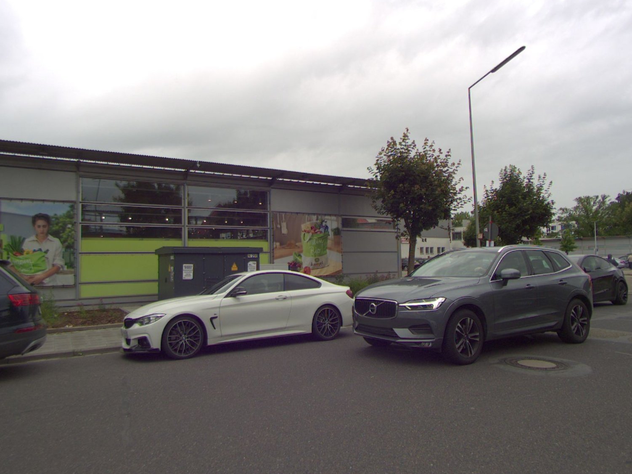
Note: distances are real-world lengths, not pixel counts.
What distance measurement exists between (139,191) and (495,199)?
19.5 metres

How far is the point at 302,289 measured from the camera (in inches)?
310

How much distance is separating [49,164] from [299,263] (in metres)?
10.3

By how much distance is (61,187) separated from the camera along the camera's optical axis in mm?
13494

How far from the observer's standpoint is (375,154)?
57.1 feet

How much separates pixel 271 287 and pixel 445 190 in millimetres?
12363

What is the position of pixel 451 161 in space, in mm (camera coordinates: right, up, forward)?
(5751, 3087, 18125)

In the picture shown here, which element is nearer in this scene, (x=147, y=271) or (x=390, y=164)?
(x=147, y=271)

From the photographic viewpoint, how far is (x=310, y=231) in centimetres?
1896

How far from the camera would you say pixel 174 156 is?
1441 centimetres

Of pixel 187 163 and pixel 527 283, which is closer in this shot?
pixel 527 283

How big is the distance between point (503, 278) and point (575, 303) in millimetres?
1957

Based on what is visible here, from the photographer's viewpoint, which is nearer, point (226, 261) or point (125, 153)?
point (226, 261)

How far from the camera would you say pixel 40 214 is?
42.7 feet

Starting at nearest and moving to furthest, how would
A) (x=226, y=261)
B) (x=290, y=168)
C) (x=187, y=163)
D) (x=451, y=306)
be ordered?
(x=451, y=306) → (x=226, y=261) → (x=187, y=163) → (x=290, y=168)

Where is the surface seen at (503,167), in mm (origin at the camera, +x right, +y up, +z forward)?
(10826, 3879, 24872)

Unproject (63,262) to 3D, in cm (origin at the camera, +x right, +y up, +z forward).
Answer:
(-850, -83, 1335)

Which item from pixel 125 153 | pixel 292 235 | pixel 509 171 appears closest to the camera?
pixel 125 153

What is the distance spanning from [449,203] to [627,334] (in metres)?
11.2

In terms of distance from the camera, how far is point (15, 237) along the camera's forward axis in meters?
12.6

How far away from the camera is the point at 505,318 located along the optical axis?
21.0 feet

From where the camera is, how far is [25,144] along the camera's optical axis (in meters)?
12.1

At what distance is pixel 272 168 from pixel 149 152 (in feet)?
16.4
